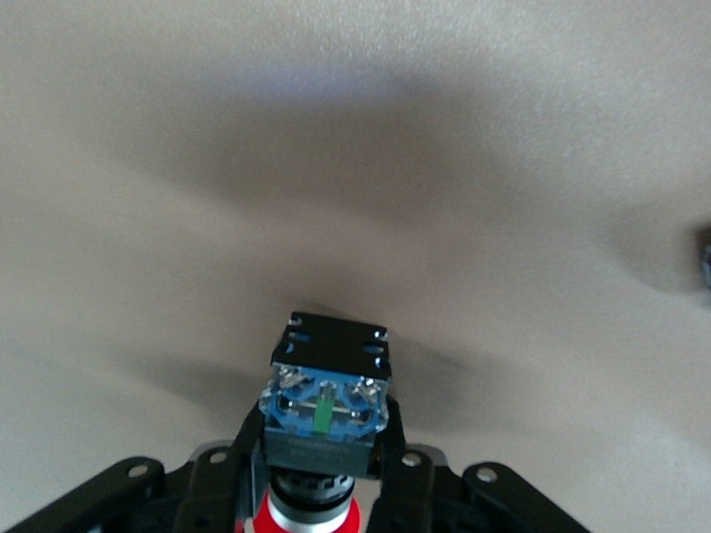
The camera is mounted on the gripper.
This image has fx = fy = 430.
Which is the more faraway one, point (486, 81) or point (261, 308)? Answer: It would be point (261, 308).
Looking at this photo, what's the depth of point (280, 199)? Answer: Approximately 0.129 m.
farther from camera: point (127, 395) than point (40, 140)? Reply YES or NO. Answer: YES
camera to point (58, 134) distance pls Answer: Around 0.126 m.
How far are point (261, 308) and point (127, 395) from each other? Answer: Approximately 0.069 m.
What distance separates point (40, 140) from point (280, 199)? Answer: Best guess: 0.073 m.
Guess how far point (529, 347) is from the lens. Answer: About 0.142 m from the camera.
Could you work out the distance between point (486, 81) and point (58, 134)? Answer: 0.123 m or so.
